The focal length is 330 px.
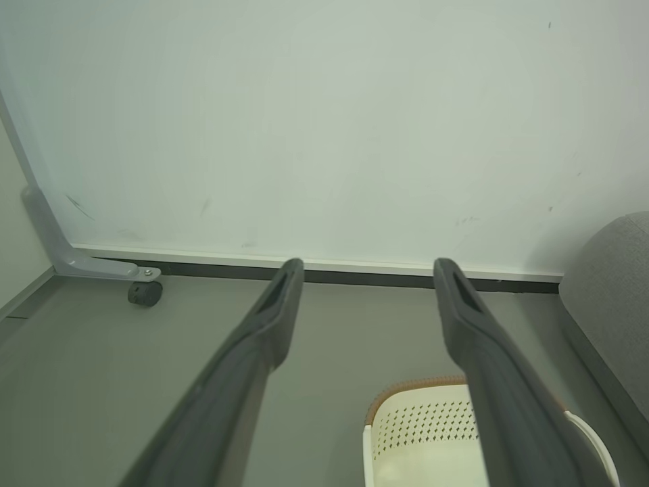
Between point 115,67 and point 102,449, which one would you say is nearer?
point 102,449

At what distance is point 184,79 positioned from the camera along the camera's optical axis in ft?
1.930

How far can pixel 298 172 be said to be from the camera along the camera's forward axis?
0.665 m

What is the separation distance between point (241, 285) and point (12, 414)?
1.415 ft

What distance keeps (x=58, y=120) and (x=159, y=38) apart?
0.822 ft

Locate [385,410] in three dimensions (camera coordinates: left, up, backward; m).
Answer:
(-0.086, -0.237, -0.443)

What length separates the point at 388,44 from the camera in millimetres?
541

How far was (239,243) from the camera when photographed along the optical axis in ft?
2.496

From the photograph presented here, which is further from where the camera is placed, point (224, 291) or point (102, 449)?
point (224, 291)

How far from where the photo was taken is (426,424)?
1.594 ft

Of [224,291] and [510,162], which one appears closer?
[510,162]

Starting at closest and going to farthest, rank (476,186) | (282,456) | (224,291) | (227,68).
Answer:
(282,456) → (227,68) → (476,186) → (224,291)

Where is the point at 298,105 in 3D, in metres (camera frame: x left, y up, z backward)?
(0.044, 0.246, -0.600)

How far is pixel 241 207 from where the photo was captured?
0.712m

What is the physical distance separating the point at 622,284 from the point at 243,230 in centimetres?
74.3

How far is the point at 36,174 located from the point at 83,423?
46.1cm

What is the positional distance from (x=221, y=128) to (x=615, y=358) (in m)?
0.819

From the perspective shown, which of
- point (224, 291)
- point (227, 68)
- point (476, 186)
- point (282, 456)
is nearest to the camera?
point (282, 456)

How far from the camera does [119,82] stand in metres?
0.595

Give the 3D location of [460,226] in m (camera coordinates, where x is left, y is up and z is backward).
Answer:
(-0.307, 0.040, -0.710)

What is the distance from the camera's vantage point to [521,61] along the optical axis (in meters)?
0.536

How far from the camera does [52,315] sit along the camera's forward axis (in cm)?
69.4

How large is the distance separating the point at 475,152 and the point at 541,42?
20.8 centimetres
